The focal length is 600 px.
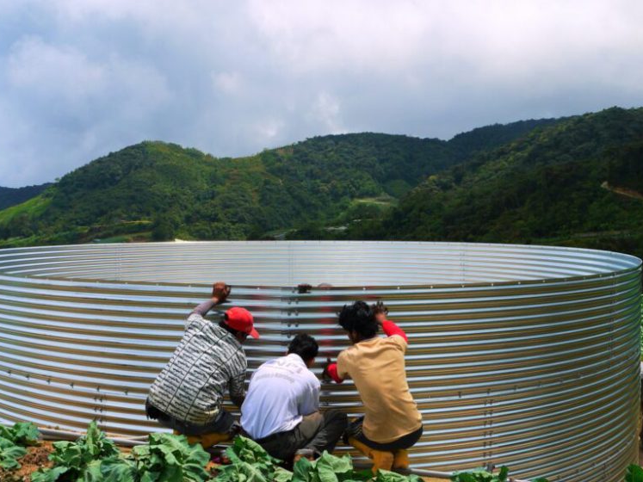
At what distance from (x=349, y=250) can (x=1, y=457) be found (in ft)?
32.2

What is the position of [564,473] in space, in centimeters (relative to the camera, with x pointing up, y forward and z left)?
(-227, 603, -236)

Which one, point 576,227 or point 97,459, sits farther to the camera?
point 576,227

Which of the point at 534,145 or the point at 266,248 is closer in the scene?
the point at 266,248

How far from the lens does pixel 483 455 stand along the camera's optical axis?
5.45 meters

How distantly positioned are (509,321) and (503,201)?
142ft

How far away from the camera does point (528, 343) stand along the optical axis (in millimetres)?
5528

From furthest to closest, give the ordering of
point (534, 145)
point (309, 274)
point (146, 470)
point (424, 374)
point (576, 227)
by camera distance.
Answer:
point (534, 145) > point (576, 227) > point (309, 274) > point (424, 374) > point (146, 470)

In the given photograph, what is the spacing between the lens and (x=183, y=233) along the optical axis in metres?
53.9

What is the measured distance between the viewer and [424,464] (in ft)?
17.1

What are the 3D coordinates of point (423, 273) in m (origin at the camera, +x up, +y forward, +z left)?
(-0.66, 12.54, -2.07)

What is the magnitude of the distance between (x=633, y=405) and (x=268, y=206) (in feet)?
183

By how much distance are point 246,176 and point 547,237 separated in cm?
3579

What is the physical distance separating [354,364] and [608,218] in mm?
42443

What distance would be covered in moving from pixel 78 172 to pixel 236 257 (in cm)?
5854

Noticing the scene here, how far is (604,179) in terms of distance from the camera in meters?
45.0

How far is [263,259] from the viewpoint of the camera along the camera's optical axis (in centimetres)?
1353

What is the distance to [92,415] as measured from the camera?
5.18 m

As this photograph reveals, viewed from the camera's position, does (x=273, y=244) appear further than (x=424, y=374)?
Yes

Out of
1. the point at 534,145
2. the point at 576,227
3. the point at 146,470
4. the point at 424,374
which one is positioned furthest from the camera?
the point at 534,145

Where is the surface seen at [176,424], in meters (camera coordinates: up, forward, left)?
(-1.36, 4.42, 1.07)

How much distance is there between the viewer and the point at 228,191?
6350 cm

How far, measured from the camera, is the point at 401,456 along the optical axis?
451 centimetres
